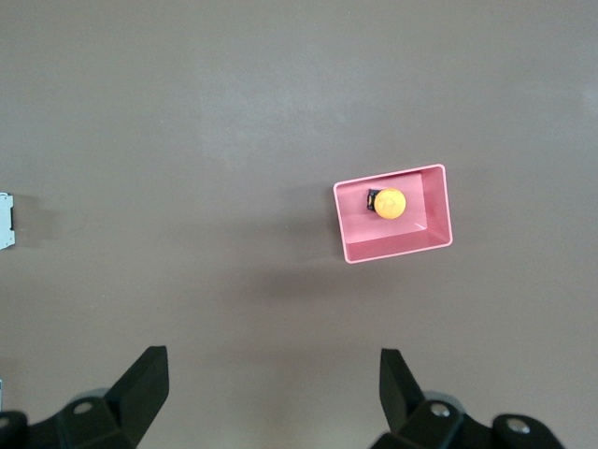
[request] I need the 3D location of the yellow button in the camera's coordinate frame (x right, y down, z forward). What is it in cm?
[reply] (10.9, -2.8, 45.1)
